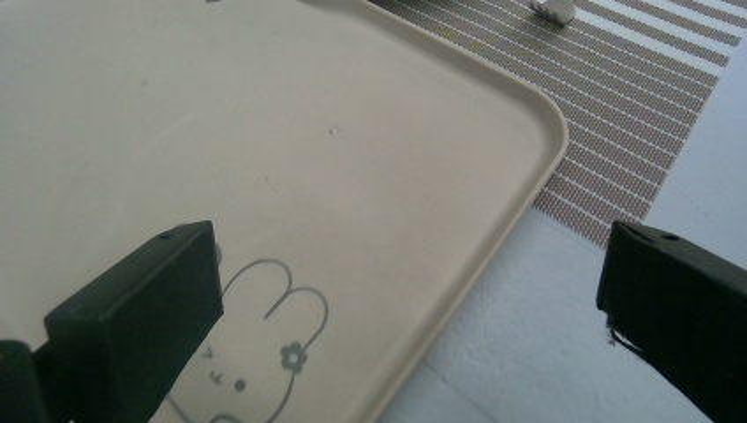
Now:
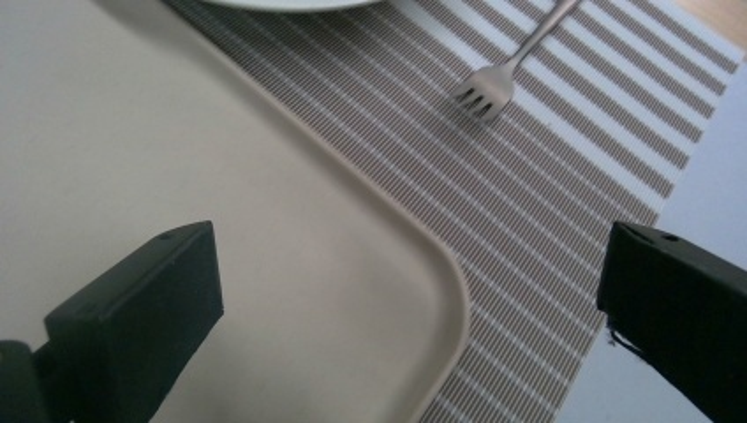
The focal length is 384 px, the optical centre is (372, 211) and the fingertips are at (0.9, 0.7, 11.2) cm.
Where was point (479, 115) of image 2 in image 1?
[549, 27]
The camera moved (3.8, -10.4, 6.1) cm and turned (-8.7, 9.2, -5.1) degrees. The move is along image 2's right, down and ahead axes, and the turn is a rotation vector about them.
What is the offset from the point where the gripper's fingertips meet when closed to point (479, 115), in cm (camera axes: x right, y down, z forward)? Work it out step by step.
In image 1: (549, 27)
Lens distortion: small
Corrected for the turn = (549, 27) rotated by (8.7, -9.2, 5.1) degrees = (508, -21)
Shift in y = -21 - 115 = -136 px
Pixels from centre = -21 - 211 = -232 px
Depth = (focal length * move down - pixels from centre * move ahead) / shift = (384 * (-10.4) - (-232) * 6.1) / (-136) = (-3993.6 - (-1415.2)) / (-136) = -2578.4 / (-136) = 19.0 cm
Right of the camera = (x - centre x) * depth / focal length = (479 - 372) * 19.0 / 384 = 5.3 cm
Down from the camera = (y - centre y) * depth / focal length = (115 - 211) * 19.0 / 384 = -4.8 cm
Offset = (right, down, depth) - fingertips = (5.3, -4.8, 19.0) - (0.9, 0.7, 11.2) = (4.4, -5.5, 7.8) cm
Is that point where the fingertips would close? no
